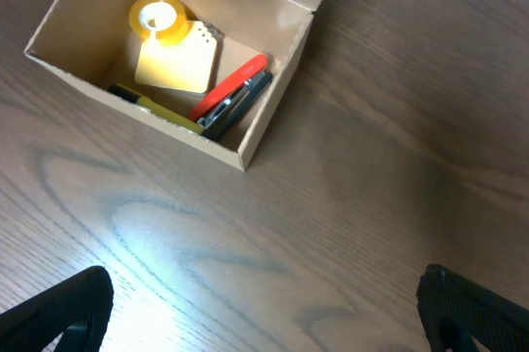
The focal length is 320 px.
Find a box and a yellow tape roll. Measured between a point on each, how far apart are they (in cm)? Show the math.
Box: at (82, 44), depth ≈ 29.6 cm
Yellow tape roll: at (159, 21), depth ≈ 33.2 cm
Difference in the image plane ≈ 7.2 cm
Depth difference = 33.2 - 29.6 = 3.6 cm
Straight-line distance = √(difference in the image plane² + depth difference²) = √(7.2² + 3.6²) = 8.0 cm
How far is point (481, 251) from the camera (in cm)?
33.7
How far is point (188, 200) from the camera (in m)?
0.334
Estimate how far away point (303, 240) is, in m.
0.333
